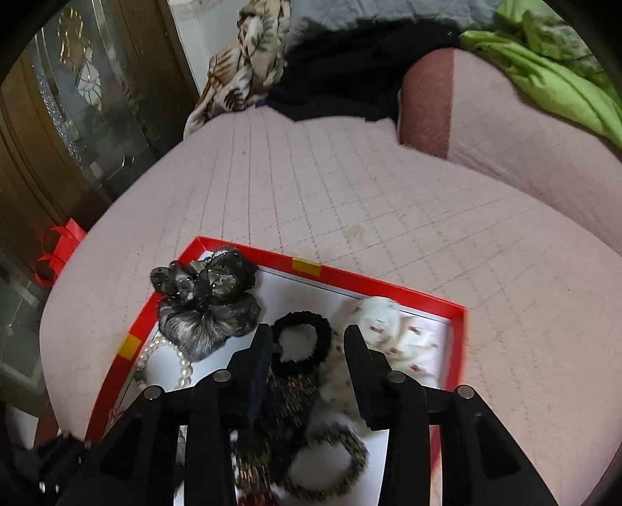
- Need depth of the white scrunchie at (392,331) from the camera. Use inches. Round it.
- Approx. 6 inches.
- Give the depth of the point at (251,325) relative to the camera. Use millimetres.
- Approx. 180 millimetres.
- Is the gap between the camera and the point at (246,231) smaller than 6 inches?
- No.
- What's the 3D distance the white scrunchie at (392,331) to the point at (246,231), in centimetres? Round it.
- Approx. 19 centimetres.
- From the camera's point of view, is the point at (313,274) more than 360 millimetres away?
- No.
